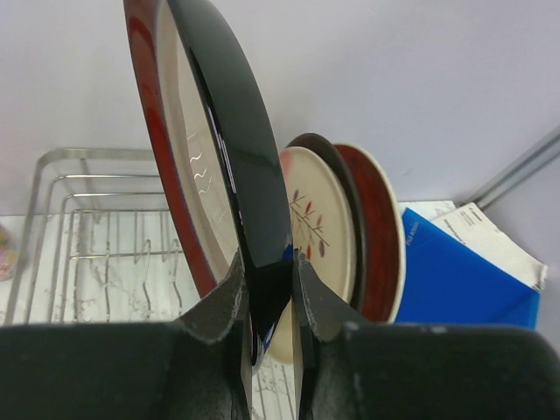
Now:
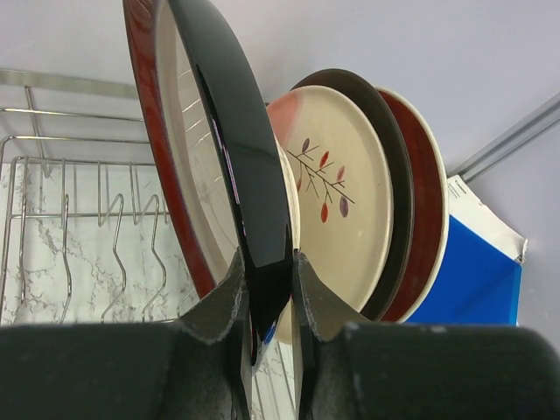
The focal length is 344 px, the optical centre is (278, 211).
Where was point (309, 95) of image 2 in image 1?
[296, 155]
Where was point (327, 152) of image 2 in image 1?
[310, 202]
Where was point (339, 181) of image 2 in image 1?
[318, 227]
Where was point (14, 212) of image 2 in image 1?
[72, 253]
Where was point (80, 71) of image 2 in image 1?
[118, 145]
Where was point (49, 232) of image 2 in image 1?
[97, 268]
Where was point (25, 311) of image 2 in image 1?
hidden
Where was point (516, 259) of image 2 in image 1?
[534, 286]
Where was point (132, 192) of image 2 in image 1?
[161, 233]
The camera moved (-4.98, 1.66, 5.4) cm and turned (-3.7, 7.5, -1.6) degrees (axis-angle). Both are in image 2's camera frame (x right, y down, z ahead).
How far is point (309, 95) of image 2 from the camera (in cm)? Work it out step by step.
Match in image 1: (296, 155)
Lens distortion: small
With the camera's turn undone = (296, 155) rotated by (3.7, -7.5, 1.6) degrees = (253, 132)
Shift in x = 253 - 309 = -56 px
Pixels from centre = 253 - 278 = -25 px
Depth = (focal length · move right - pixels from centre · move ahead) / shift = (344 · (-4.98) - (-25) · 5.4) / (-56) = (-1713.12 - (-135)) / (-56) = -1578.12 / (-56) = 28.2 cm
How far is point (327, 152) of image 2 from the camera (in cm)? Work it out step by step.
Match in image 1: (310, 202)
Lens distortion: small
With the camera's turn undone = (310, 202) rotated by (3.7, -7.5, 1.6) degrees = (265, 180)
Shift in x = 265 - 327 = -62 px
Pixels from centre = 265 - 278 = -13 px
Depth = (focal length · move right - pixels from centre · move ahead) / shift = (344 · (-4.98) - (-13) · 5.4) / (-62) = (-1713.12 - (-70.2)) / (-62) = -1642.92 / (-62) = 26.5 cm
